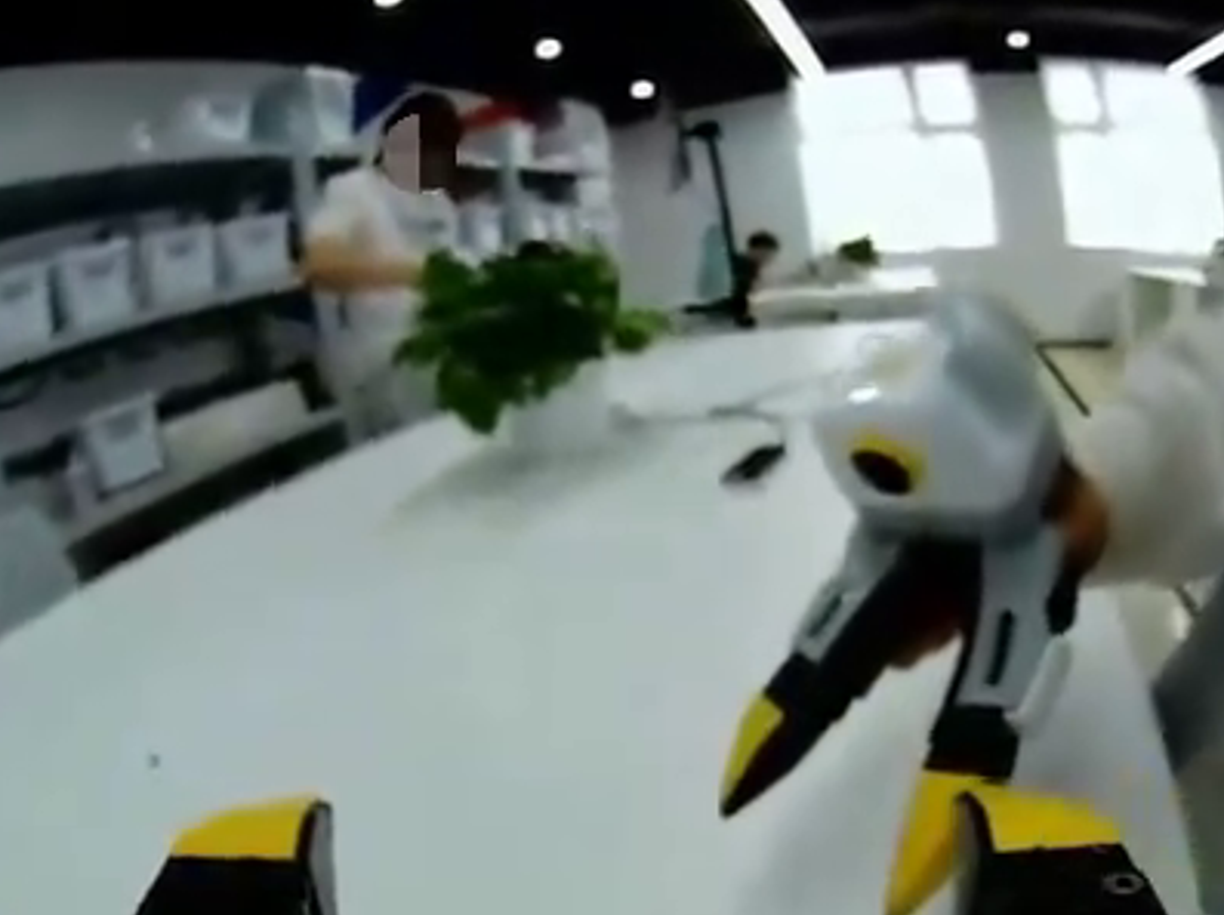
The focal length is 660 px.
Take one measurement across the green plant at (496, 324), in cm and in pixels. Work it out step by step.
True size ≈ 27.7 cm
Edge pixels: (420, 366), (610, 264)
Apparent size = √((610 − 420)² + (366 − 264)²) = 216 px
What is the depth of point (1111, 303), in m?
3.846
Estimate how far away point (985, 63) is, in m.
3.593
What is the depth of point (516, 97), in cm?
376.7
